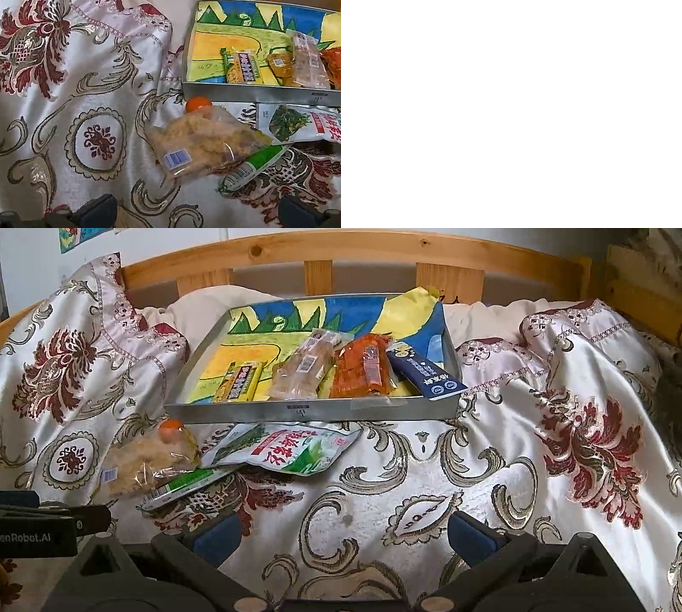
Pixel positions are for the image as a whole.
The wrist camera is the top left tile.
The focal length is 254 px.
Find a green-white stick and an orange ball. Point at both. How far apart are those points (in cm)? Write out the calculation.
Green-white stick: pixel (252, 167), depth ≈ 23.2 cm
Orange ball: pixel (198, 103), depth ≈ 29.6 cm
Gap across the image ≈ 8.4 cm
Depth gap = 29.6 − 23.2 = 6.4 cm
Straight-line distance = √(gap across the image² + depth gap²) = √(8.4² + 6.4²) = 10.6 cm
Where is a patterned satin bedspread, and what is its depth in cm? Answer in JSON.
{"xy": [36, 89], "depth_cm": 23.6}
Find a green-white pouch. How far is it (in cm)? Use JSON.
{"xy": [319, 125], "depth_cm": 26.0}
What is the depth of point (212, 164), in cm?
22.8
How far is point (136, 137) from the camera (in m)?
0.26
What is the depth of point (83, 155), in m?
0.20
